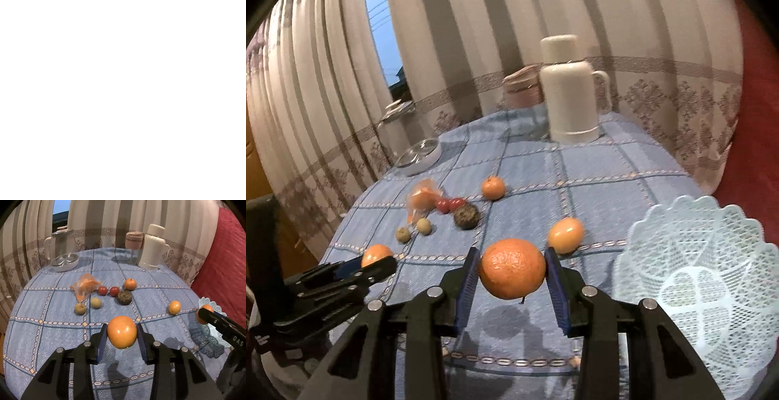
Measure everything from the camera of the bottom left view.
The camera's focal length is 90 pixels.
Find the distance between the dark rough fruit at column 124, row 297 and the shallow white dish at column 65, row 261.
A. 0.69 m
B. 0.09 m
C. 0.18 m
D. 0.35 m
D
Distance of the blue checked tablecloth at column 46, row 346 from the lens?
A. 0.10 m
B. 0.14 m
B
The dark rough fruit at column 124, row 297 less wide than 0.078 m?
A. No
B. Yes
B
